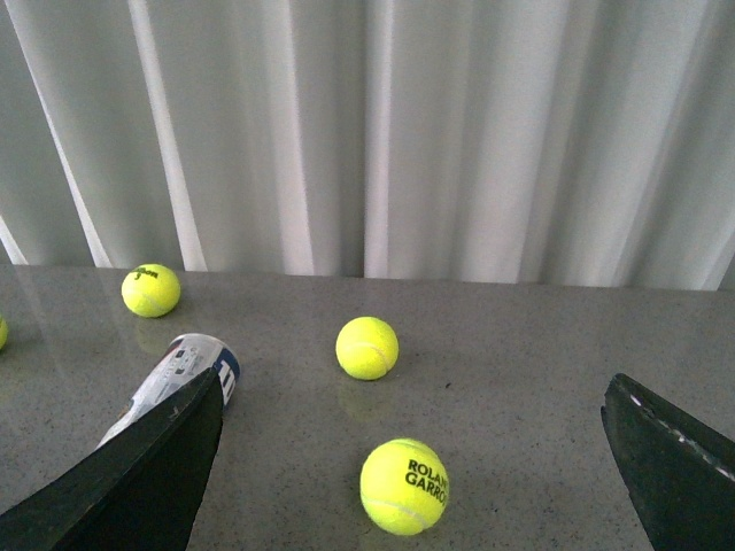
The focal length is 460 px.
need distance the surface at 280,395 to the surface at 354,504 15.1 cm
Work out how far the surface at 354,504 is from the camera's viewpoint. 37.2 cm
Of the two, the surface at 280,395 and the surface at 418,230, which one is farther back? The surface at 418,230
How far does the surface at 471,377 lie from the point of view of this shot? 51.2 cm
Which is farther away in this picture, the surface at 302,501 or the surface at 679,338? The surface at 679,338
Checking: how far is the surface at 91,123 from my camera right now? 61.8 cm
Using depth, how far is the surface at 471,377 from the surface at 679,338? 29.1 cm
